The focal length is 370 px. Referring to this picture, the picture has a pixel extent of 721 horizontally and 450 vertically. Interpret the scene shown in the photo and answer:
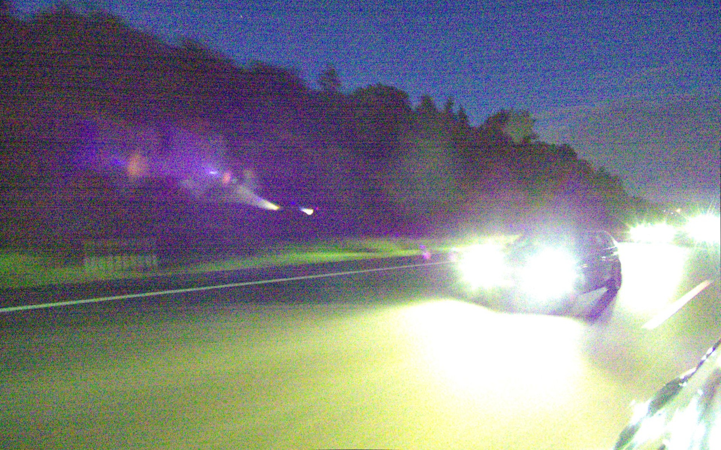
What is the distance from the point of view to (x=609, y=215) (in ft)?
179

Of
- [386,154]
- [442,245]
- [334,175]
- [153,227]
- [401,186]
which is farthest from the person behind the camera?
[386,154]

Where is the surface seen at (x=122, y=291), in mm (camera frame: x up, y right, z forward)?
(-1471, -5046, 8057)

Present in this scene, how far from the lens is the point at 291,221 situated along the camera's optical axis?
19.3 meters

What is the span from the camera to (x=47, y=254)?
1180 centimetres

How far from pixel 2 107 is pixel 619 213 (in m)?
69.3

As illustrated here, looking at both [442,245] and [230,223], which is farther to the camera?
[442,245]

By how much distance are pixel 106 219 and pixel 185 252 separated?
10.7 feet

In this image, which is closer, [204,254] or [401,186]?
[204,254]

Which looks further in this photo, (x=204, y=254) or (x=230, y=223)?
(x=230, y=223)

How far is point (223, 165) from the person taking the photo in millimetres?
20024

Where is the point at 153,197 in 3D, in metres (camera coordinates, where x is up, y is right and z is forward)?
(0.92, -8.51, 15.67)

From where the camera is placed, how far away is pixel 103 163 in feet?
52.9

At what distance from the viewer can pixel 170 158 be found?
16917mm

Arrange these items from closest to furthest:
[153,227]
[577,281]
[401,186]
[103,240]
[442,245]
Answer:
1. [577,281]
2. [103,240]
3. [153,227]
4. [442,245]
5. [401,186]

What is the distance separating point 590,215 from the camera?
5094 centimetres

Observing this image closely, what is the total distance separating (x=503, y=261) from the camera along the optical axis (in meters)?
7.46

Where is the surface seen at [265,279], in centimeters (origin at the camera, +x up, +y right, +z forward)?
(-150, -238, 986)

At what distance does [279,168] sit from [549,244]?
15.5m

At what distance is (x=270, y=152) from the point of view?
21954 millimetres

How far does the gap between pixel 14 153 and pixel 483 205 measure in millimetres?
31129

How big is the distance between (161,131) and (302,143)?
28.0 ft

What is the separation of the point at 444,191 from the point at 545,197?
19.1 meters
